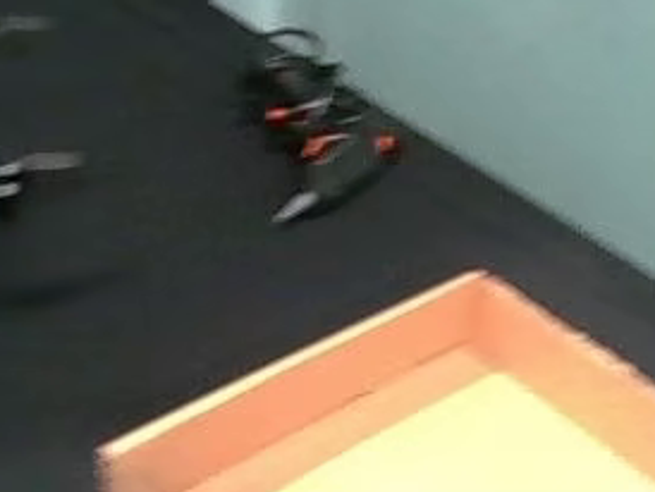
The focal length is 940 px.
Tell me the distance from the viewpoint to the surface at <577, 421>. Roughly 41.8 centimetres from the viewpoint.
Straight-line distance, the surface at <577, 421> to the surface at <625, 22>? Straight line: 49.8 centimetres.
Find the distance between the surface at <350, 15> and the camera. Roughly 108.9 centimetres.
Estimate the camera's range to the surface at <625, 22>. Looks like 82.2 centimetres.
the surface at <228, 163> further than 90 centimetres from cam No
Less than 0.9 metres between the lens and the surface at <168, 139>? Yes
